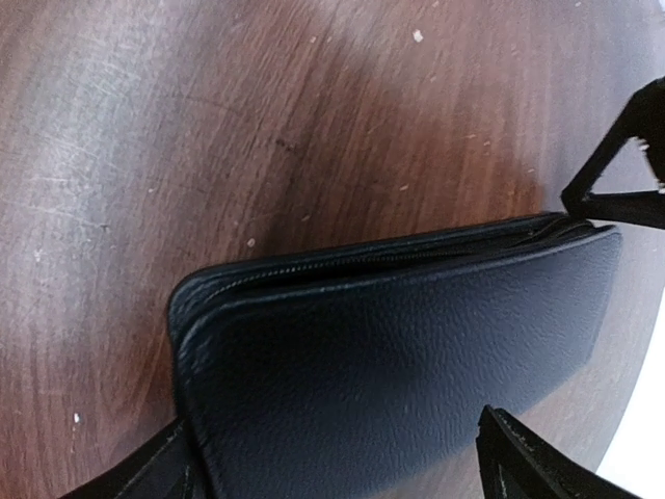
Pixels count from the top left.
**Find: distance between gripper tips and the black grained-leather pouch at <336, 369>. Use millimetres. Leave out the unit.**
23

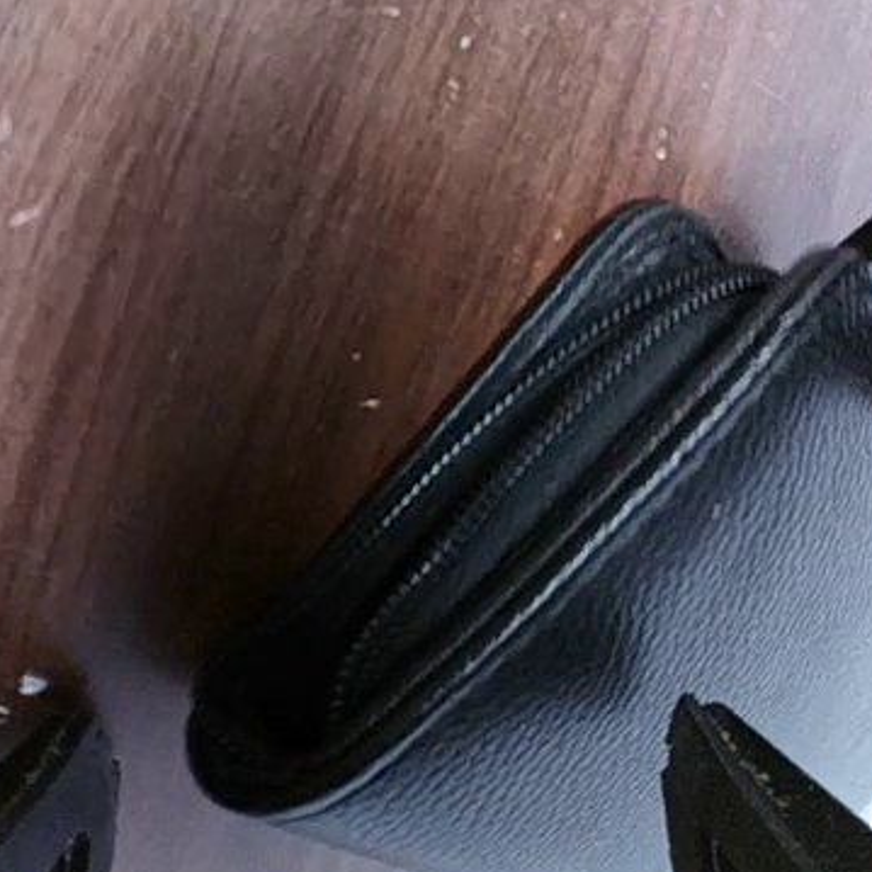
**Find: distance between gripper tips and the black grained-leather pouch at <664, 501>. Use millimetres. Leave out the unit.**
47

